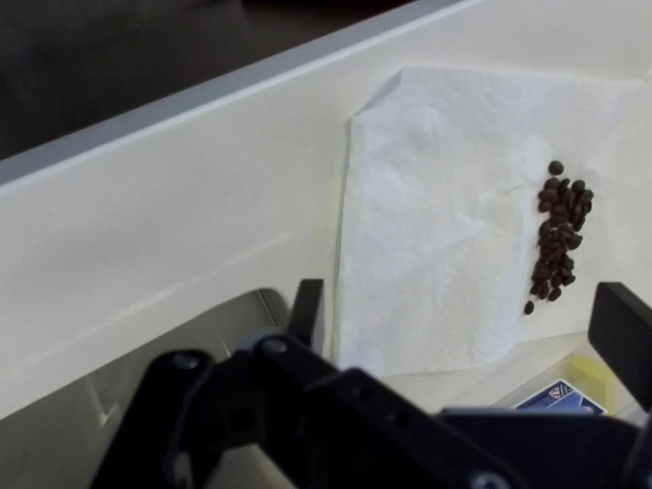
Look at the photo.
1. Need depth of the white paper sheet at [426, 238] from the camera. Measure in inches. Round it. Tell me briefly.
Close to 11 inches.
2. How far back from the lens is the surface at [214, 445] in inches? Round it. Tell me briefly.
Depth: 4 inches.
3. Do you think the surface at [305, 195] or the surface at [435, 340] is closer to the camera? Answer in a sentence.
I'd say the surface at [305, 195].
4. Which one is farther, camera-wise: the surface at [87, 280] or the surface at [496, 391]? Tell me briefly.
the surface at [496, 391]
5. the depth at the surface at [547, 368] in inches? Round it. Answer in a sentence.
It's about 15 inches away.
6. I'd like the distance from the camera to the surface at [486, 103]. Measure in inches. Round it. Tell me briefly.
10 inches or so.
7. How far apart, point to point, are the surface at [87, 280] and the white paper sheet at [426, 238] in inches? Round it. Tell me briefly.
About 6 inches, straight-line.
